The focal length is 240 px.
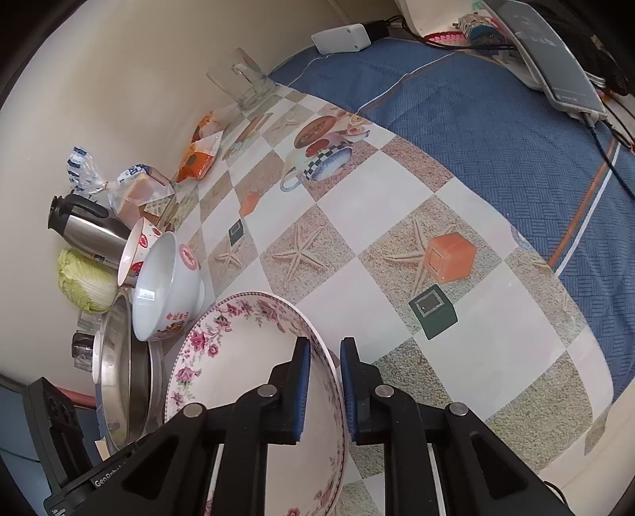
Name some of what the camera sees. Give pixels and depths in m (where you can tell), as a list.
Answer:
- blue cloth (495,119): 0.122 m
- glass mug (242,83)
- steel jug (85,230)
- checked patterned cloth (397,222): 0.145 m
- cabbage (85,281)
- phone (555,67)

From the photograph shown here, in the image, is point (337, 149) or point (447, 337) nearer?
point (447, 337)

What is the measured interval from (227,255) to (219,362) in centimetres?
10.4

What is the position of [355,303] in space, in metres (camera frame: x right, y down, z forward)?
(0.020, 0.014, 0.145)

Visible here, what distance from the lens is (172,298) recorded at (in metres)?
0.170

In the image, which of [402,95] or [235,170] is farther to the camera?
[235,170]

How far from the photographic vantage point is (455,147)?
136mm

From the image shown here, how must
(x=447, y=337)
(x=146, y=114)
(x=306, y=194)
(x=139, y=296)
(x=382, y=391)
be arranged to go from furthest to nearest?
1. (x=146, y=114)
2. (x=139, y=296)
3. (x=306, y=194)
4. (x=447, y=337)
5. (x=382, y=391)

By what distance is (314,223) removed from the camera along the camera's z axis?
0.179 meters

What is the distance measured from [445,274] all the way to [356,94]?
0.724 ft

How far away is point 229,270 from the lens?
219mm

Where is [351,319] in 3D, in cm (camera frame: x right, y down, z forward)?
(1.7, 2.3, 14.3)

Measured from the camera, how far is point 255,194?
0.236 meters

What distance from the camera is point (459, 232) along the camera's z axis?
0.122 metres

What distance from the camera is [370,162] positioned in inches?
6.63

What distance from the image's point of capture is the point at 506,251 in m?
0.104

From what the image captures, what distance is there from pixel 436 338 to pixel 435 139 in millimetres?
141

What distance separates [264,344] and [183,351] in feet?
0.283
